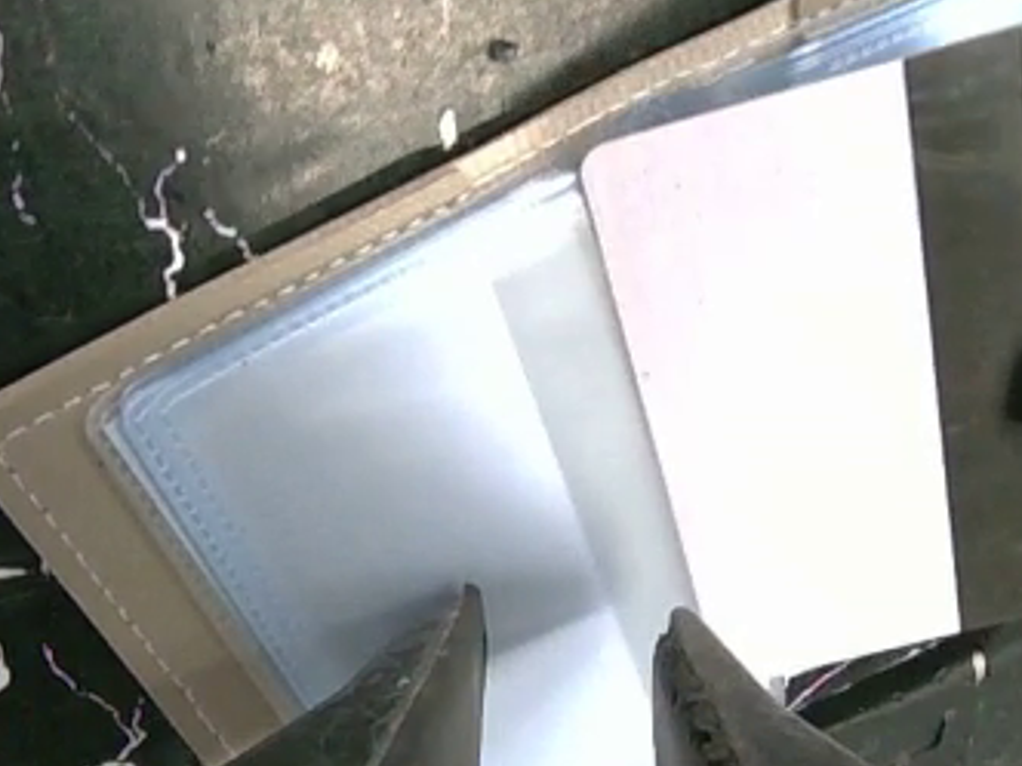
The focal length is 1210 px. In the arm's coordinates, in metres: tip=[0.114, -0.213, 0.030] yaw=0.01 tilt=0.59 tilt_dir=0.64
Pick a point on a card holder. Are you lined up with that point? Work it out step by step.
Card holder: pixel (293, 466)
Spot straight below the gripper: (537, 594)
Offset right in the picture ≈ -0.028 m
Offset up in the picture ≈ 0.025 m
Picture right, in the arm's axes = (cos(yaw), sin(yaw)) = (cos(0.01), sin(0.01)) = (1.000, 0.010)
Picture up, in the arm's axes = (-sin(yaw), cos(yaw)) = (-0.010, 1.000)
Move = offset right * picture right + offset up * picture up = -0.028 * (1.000, 0.010) + 0.025 * (-0.010, 1.000) = (-0.028, 0.025) m
Goal = tip + move = (0.114, -0.213) + (-0.028, 0.025) = (0.086, -0.188) m
Length of the move = sqrt((-0.028)^2 + 0.025^2) = 0.038 m
Lined up (within 0.02 m)? 0.038 >= 0.02, so no
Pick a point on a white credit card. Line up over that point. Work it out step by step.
White credit card: pixel (801, 404)
Spot straight below the gripper: (537, 594)
Offset right in the picture ≈ 0.032 m
Offset up in the picture ≈ 0.025 m
Picture right, in the arm's axes = (cos(yaw), sin(yaw)) = (cos(0.01), sin(0.01)) = (1.000, 0.010)
Picture up, in the arm's axes = (-sin(yaw), cos(yaw)) = (-0.010, 1.000)
Move = offset right * picture right + offset up * picture up = 0.032 * (1.000, 0.010) + 0.025 * (-0.010, 1.000) = (0.032, 0.025) m
Goal = tip + move = (0.114, -0.213) + (0.032, 0.025) = (0.146, -0.188) m
Length of the move = sqrt(0.032^2 + 0.025^2) = 0.041 m
Already lined up (within 0.02 m)? 0.041 >= 0.02, so no
